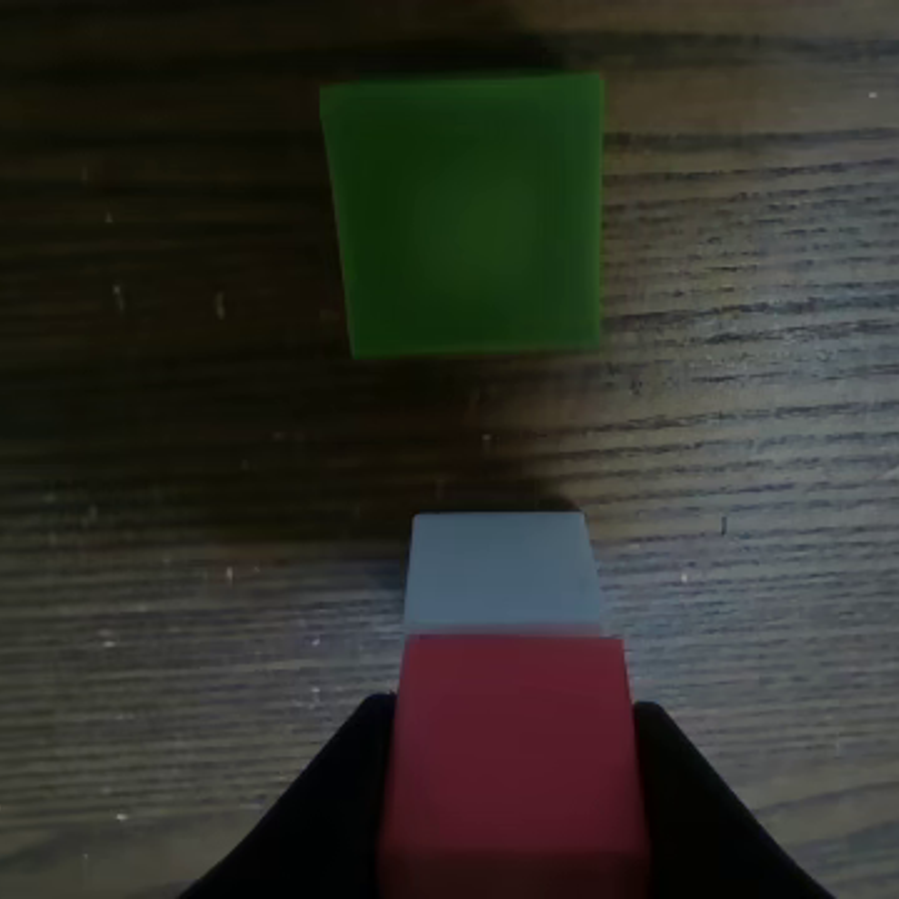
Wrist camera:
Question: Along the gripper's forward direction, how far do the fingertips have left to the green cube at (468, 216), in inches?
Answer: 0.3

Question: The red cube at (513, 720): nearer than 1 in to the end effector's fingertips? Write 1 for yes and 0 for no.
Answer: 1

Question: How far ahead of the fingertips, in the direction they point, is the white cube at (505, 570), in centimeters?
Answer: 2.0

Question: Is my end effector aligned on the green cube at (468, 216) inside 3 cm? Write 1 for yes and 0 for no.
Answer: 0

